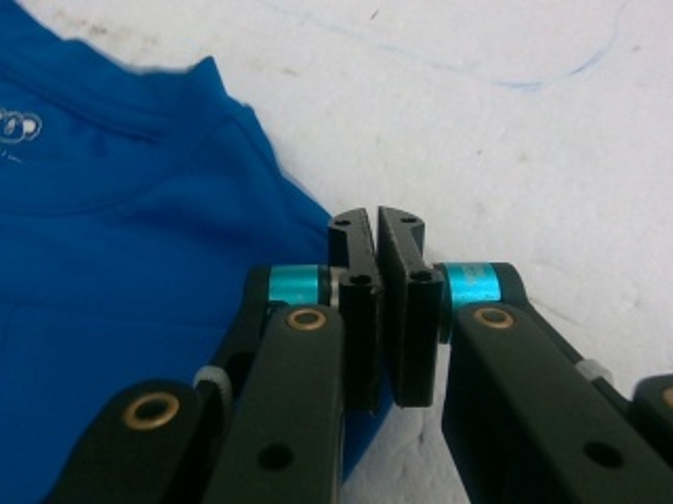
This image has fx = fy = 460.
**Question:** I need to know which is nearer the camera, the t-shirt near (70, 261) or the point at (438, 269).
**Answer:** point at (438, 269)

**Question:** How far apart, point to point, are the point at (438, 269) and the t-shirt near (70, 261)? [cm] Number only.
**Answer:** 9.3

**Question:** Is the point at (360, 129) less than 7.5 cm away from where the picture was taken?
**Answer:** no

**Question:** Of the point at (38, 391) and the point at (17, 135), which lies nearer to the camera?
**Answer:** point at (38, 391)

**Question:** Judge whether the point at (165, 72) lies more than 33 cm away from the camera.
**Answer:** no

